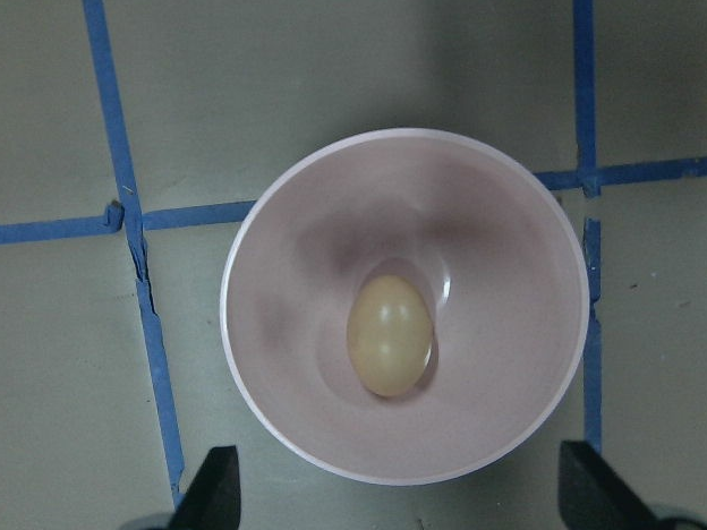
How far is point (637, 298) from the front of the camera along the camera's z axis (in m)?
0.28

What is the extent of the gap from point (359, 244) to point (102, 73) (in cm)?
15.3

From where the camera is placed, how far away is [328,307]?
0.28 metres

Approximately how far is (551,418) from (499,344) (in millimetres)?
71

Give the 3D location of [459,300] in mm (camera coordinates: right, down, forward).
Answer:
(56, 19, 274)

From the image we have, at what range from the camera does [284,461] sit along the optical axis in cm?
30.0

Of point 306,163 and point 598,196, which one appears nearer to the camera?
point 306,163

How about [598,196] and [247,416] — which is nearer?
[598,196]

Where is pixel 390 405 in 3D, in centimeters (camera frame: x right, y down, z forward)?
(1.9, 7.1, 26.5)

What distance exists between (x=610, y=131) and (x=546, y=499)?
0.21m

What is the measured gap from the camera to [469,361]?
26.9 centimetres

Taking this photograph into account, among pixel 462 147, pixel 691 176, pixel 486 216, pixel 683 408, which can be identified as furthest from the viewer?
pixel 683 408

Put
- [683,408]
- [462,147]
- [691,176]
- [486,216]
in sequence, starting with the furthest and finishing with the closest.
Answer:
[683,408]
[691,176]
[486,216]
[462,147]

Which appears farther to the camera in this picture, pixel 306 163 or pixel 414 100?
pixel 414 100

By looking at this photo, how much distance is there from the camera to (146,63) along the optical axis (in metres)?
0.26

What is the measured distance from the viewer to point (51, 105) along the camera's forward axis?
0.858 feet

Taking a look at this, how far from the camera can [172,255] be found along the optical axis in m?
0.28

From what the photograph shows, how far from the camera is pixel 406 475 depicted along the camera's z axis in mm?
228

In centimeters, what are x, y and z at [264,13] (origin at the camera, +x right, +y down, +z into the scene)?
(-4.3, -12.2, 25.4)

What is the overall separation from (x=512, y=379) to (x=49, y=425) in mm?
253

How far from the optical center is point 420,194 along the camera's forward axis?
25.5 cm

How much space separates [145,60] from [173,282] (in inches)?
4.42

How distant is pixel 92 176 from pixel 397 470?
0.21 meters
